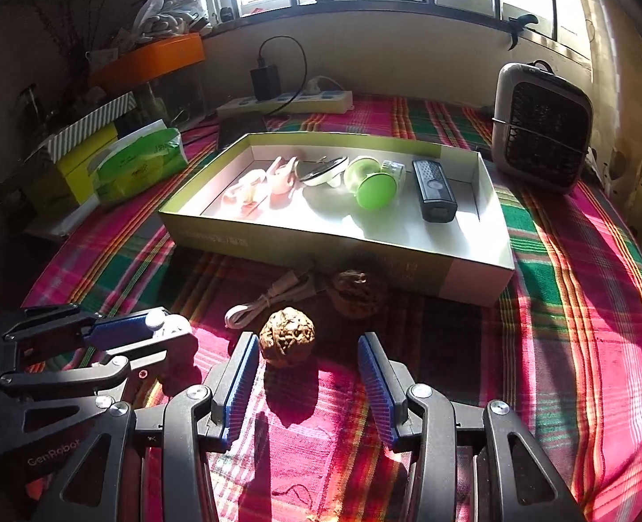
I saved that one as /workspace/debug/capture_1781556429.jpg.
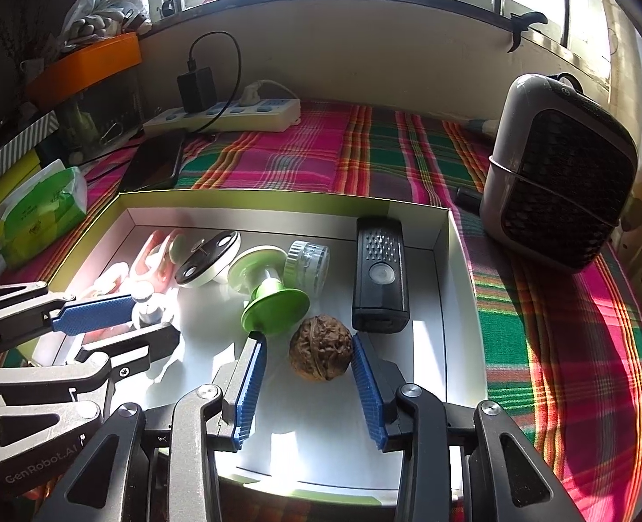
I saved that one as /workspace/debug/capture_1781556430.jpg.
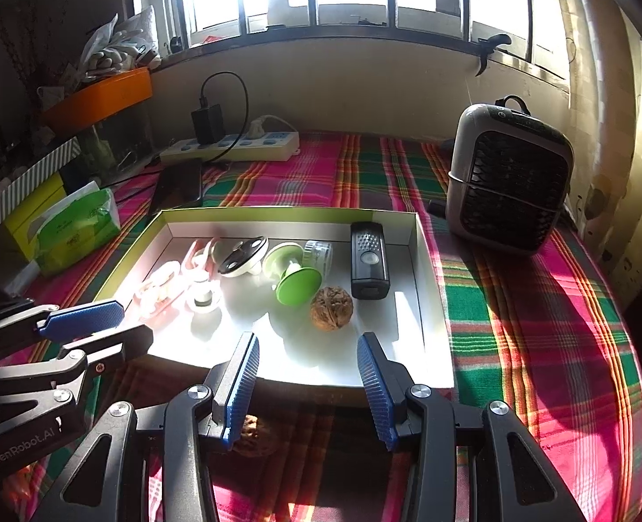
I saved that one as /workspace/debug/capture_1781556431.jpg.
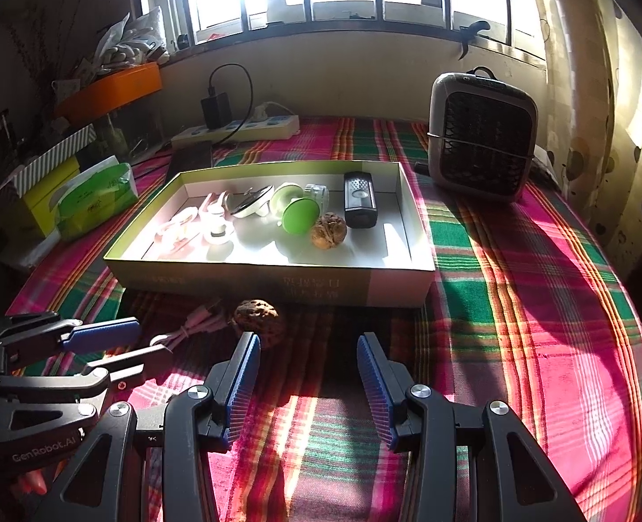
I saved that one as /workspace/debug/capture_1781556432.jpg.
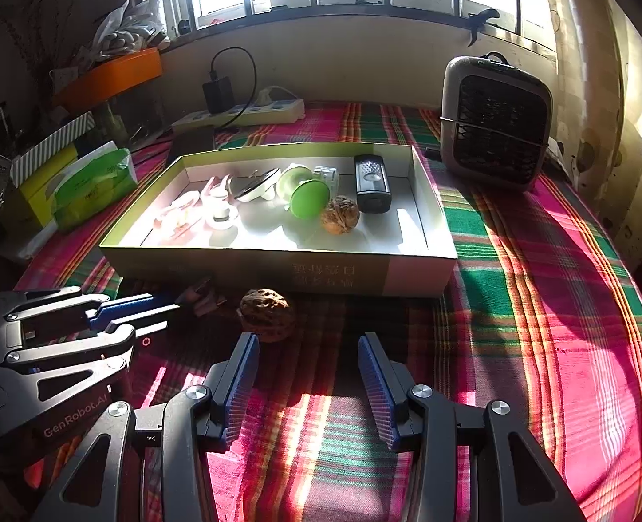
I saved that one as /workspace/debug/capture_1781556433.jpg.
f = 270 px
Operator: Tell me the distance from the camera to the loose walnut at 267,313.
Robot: It's 12.7 centimeters away.
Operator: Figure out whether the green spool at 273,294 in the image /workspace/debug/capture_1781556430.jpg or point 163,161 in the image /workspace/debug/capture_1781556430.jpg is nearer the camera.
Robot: The closer one is the green spool at 273,294 in the image /workspace/debug/capture_1781556430.jpg.
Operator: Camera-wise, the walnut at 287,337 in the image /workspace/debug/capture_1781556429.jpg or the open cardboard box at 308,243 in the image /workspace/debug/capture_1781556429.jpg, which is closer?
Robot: Looks like the walnut.
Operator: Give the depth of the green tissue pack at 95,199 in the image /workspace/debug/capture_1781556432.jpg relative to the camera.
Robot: Somewhere near 26.5 centimeters.
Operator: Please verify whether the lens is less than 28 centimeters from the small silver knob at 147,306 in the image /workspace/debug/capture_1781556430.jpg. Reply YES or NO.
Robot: YES.
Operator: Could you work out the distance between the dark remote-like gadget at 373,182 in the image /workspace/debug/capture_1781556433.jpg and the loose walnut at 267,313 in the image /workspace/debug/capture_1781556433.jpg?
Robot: ~13.4 centimeters
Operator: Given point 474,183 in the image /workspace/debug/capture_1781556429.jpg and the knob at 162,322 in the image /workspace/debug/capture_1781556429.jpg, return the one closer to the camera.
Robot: The knob at 162,322 in the image /workspace/debug/capture_1781556429.jpg, by the look of it.
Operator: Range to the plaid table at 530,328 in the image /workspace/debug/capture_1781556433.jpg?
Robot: I'd say 13.3 centimeters.
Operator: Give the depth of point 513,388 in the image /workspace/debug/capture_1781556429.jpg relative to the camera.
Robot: It's 10.8 centimeters away.
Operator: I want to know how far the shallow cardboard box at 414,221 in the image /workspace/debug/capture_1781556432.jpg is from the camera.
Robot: The shallow cardboard box at 414,221 in the image /workspace/debug/capture_1781556432.jpg sits about 19.1 centimeters away.
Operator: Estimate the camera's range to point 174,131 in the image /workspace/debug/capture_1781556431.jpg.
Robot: 51.2 centimeters.
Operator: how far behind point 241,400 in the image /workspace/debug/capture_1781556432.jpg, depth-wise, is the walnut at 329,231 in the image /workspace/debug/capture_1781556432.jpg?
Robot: 11.6 centimeters farther.
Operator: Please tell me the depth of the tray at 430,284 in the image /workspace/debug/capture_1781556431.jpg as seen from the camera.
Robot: It's roughly 16.8 centimeters from the lens.
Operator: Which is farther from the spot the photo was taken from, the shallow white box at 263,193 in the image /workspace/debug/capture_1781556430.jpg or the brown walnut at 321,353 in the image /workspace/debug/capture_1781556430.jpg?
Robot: That would be the shallow white box.
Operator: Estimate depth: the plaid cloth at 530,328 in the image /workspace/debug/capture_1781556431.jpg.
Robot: Close to 16.8 centimeters.
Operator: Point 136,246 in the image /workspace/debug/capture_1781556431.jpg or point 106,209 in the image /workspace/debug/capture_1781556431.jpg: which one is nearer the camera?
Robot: Point 136,246 in the image /workspace/debug/capture_1781556431.jpg is the nearer one.
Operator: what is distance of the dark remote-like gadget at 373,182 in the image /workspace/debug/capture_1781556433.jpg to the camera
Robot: It's about 20.5 centimeters away.
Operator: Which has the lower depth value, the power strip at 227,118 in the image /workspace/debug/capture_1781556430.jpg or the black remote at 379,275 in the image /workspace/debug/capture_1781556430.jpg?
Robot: The black remote is closer.
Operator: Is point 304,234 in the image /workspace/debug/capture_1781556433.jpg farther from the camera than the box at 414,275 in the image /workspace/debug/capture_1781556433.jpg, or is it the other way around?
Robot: Probably point 304,234 in the image /workspace/debug/capture_1781556433.jpg.
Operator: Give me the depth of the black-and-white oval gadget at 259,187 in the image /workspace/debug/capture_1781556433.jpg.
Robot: Approximately 21.2 centimeters.
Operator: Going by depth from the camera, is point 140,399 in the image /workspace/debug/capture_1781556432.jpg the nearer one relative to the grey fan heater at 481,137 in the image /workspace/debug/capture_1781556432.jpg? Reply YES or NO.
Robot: YES.
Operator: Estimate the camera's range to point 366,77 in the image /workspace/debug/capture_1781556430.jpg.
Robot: Maybe 36.3 centimeters.
